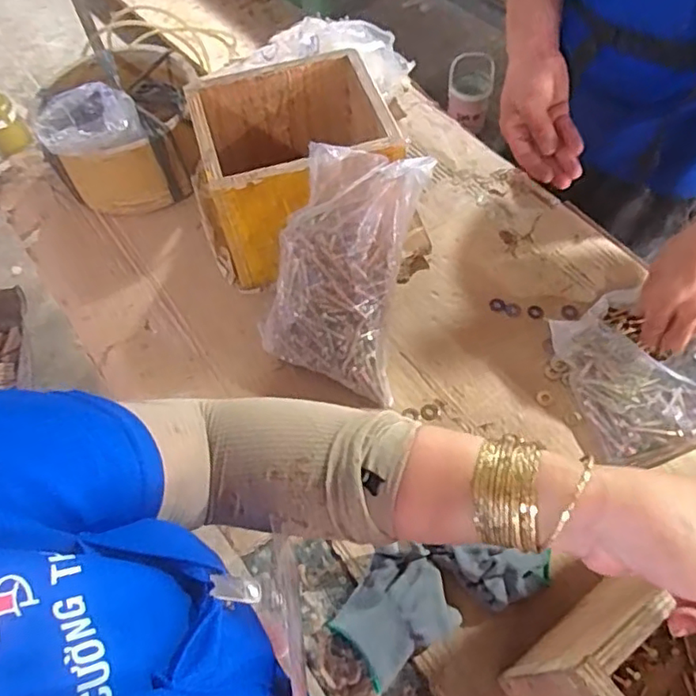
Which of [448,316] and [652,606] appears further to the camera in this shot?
[448,316]

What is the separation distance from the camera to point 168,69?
2.784ft

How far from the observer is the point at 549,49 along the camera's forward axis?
0.680m

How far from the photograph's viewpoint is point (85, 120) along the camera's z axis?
76.1cm

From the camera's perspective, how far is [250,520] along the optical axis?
342 mm

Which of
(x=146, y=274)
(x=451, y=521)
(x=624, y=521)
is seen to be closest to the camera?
(x=624, y=521)

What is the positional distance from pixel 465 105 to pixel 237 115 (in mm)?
1505

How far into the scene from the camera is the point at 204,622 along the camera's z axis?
0.781 feet

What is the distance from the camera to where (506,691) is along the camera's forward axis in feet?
1.600

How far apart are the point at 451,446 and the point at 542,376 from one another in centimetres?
40.5

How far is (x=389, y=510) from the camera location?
30.9 cm

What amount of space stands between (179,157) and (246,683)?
0.691 meters

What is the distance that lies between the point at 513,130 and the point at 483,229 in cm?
13.3

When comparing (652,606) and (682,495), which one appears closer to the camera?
(682,495)

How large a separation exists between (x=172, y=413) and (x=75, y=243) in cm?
58.3

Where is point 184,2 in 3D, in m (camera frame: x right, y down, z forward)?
(-0.667, -1.409, 2.409)

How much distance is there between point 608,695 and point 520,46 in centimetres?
63.6

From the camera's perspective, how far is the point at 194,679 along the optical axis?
0.222 metres

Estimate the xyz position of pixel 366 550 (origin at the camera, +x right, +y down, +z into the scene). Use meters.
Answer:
(0.018, 0.198, 0.577)

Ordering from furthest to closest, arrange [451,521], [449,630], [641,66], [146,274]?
[146,274] > [641,66] > [449,630] > [451,521]

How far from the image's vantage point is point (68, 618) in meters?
0.213

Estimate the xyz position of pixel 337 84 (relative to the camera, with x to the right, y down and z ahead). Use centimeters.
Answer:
(-1.3, -32.5, 72.7)

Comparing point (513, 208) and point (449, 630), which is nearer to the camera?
point (449, 630)
